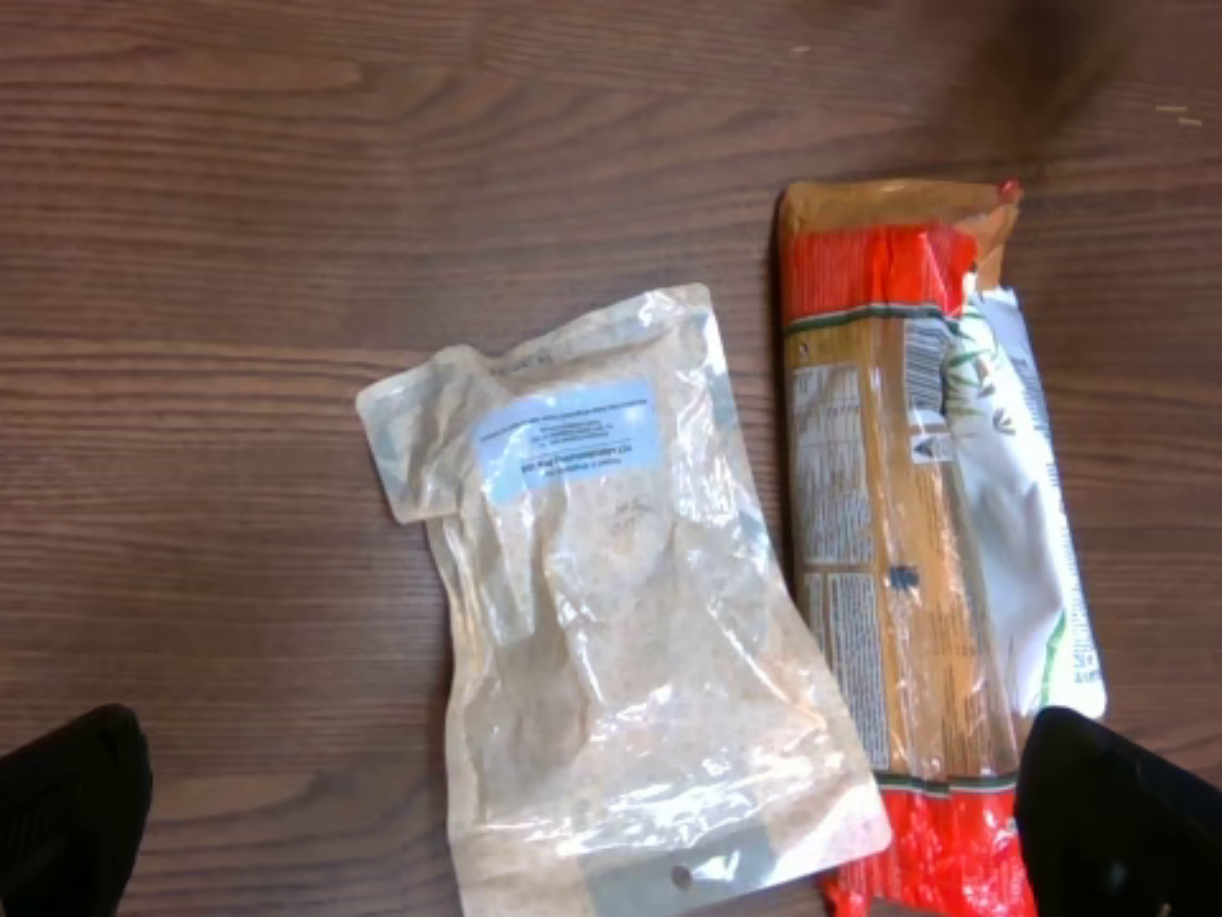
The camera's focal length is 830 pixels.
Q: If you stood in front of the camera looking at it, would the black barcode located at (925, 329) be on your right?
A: no
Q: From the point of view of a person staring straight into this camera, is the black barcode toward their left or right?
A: left
